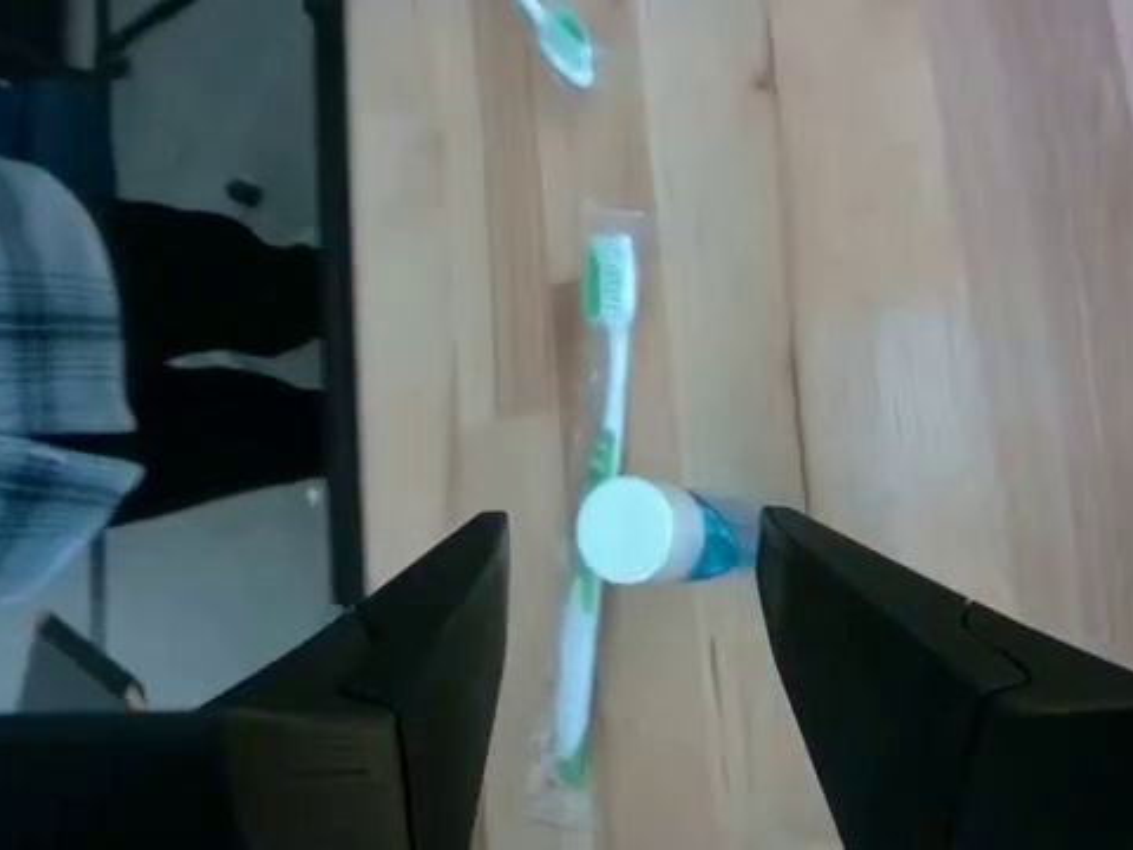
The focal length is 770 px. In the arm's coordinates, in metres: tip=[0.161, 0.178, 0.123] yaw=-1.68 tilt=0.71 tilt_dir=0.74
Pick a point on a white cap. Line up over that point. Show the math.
White cap: at (629, 532)
Spot straight below the gripper: (865, 521)
Offset right in the picture ≈ -0.028 m
Offset up in the picture ≈ 0.000 m
Picture right, in the arm's axes = (cos(yaw), sin(yaw)) = (cos(-1.68), sin(-1.68)) = (-0.109, -0.994)
Picture up, in the arm's axes = (-sin(yaw), cos(yaw)) = (0.994, -0.109)
Move = offset right × picture right + offset up × picture up = -0.028 × (-0.109, -0.994) + 0.000 × (0.994, -0.109) = (0.003, 0.028) m
New position = tip + move = (0.161, 0.178) + (0.003, 0.028) = (0.164, 0.206) m
Distance to move = √(0.003² + 0.028²) = 0.028 m
Lined up to begin with (within 0.02 m)? 0.028 ≥ 0.02, so no
